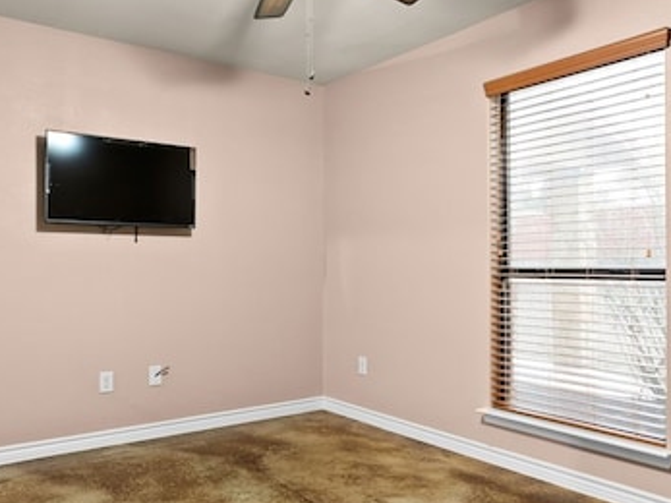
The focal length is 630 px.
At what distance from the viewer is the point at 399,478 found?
10.3ft

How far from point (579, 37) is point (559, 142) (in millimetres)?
488

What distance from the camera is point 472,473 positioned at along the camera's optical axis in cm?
323

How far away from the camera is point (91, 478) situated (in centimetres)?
303

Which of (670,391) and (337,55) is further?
(337,55)

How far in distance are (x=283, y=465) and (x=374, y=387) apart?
108cm

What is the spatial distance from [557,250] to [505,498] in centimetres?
122

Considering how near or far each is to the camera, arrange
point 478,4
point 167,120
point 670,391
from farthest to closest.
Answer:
point 167,120, point 478,4, point 670,391

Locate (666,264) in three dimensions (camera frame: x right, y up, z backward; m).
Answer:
(1.40, -0.06, -2.76)

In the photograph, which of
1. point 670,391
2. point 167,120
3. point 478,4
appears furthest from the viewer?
point 167,120

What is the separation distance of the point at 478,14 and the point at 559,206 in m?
1.12

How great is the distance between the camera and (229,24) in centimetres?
345

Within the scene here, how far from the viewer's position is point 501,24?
343 centimetres

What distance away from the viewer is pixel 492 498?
288 centimetres

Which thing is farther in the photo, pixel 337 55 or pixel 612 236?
pixel 337 55

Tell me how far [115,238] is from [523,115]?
2.40 m

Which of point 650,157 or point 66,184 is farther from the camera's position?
point 66,184

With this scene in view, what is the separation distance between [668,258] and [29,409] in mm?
3253

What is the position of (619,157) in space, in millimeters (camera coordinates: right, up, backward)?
(1283, 422, -2951)

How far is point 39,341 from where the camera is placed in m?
3.39

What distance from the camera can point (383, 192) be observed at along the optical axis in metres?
4.16

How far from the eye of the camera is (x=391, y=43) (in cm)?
383

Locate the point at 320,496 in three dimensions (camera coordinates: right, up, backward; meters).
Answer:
(-0.07, -1.13, -2.87)
